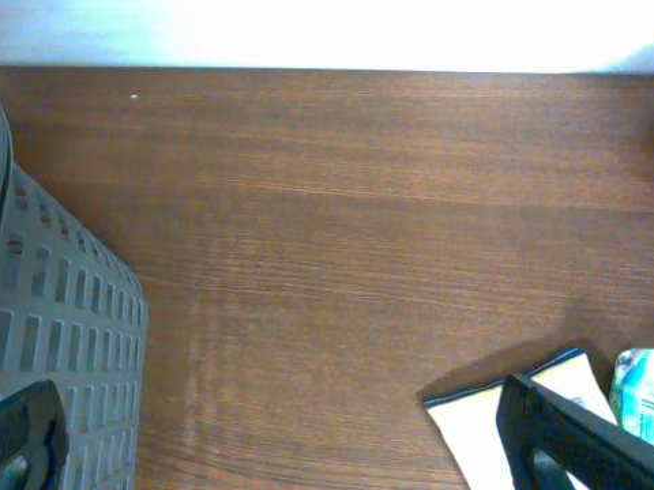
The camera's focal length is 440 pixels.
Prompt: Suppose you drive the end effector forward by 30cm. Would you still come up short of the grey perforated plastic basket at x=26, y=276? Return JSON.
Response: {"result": false}

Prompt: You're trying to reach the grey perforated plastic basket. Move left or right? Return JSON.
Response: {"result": "left"}

